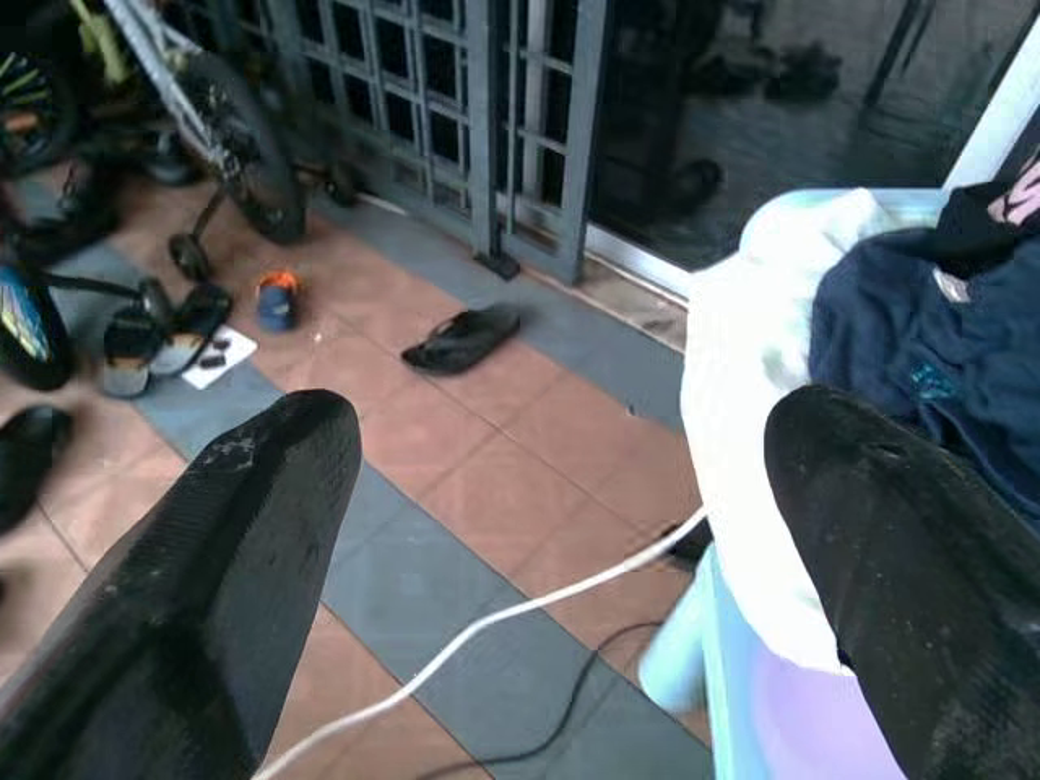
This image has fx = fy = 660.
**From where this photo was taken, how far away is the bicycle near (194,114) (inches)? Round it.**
49 inches

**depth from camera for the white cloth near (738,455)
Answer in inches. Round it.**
12 inches

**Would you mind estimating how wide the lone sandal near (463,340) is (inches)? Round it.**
4 inches

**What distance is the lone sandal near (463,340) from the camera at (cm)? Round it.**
118 centimetres

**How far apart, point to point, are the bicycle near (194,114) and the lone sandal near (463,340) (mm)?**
676 millimetres

